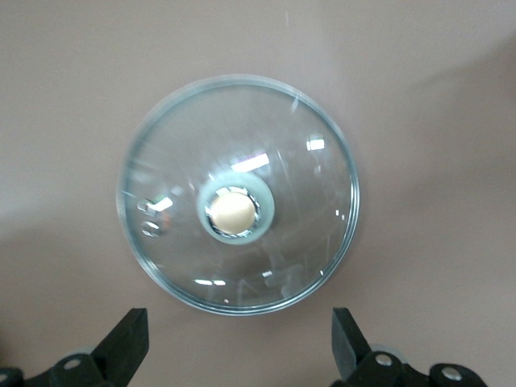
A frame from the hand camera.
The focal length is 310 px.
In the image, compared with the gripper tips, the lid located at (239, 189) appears higher.
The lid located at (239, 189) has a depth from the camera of 26 cm.
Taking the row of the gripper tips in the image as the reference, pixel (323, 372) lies below it.
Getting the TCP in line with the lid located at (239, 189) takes 1 cm to the left and 6 cm up.
